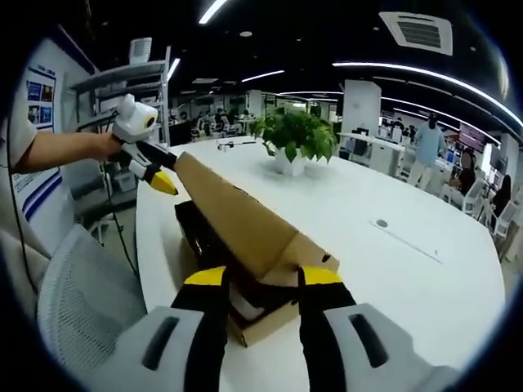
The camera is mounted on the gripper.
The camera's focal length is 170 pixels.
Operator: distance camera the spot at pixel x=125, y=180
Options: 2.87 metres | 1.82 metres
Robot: 1.82 metres
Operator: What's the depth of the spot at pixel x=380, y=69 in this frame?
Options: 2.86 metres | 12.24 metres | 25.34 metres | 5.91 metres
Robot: 2.86 metres
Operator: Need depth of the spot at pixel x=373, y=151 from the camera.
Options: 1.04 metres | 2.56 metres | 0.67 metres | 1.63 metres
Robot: 2.56 metres
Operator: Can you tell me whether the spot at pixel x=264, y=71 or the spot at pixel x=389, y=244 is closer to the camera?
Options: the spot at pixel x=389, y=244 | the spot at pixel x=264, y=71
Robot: the spot at pixel x=389, y=244
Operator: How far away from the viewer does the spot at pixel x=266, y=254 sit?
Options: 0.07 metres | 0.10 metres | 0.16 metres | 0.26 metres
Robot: 0.10 metres
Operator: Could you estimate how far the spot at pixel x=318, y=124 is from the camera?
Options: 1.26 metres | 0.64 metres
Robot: 0.64 metres
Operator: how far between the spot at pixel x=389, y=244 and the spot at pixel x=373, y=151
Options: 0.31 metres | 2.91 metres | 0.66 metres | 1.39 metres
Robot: 2.91 metres
